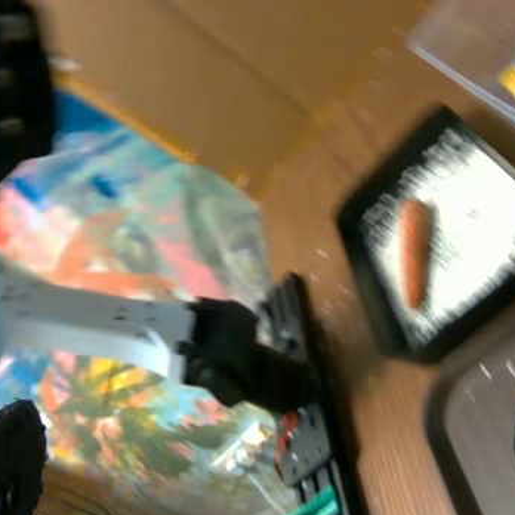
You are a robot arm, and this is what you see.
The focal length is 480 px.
L/R offset to the carrot at pixel <416, 212> from the tips? Give it in cm. A rough figure will do. Digits only. Use signs: + is right. Answer: 15
How far past the fingertips, in the pointing direction, is the carrot at pixel <416, 212>? Give it in cm. A rough figure will do. Digits only. Answer: 41
